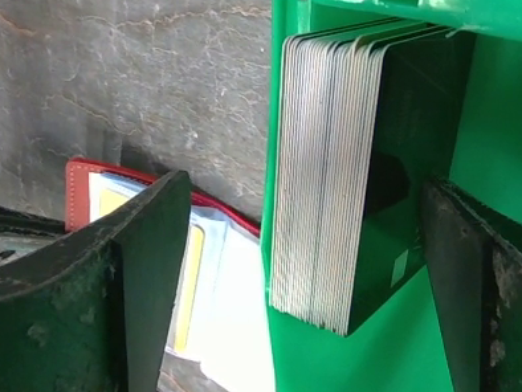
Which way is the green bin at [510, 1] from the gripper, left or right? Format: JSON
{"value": "right"}
